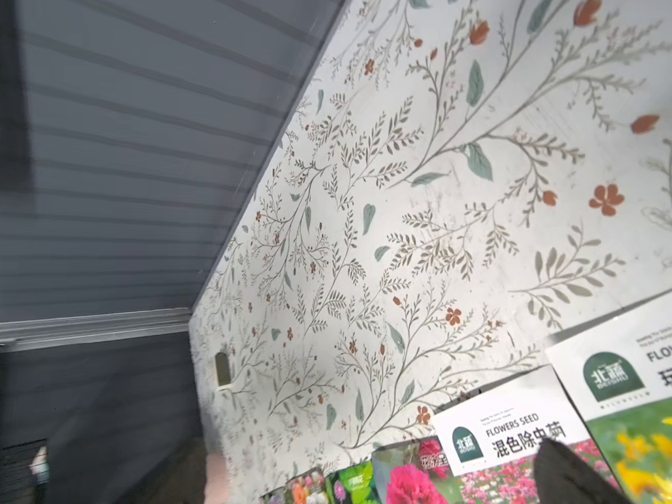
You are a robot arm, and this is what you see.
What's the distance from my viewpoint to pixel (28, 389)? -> 76.5 centimeters.
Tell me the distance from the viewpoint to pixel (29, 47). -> 38.9 centimeters.
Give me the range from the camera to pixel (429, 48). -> 28.8 centimeters.
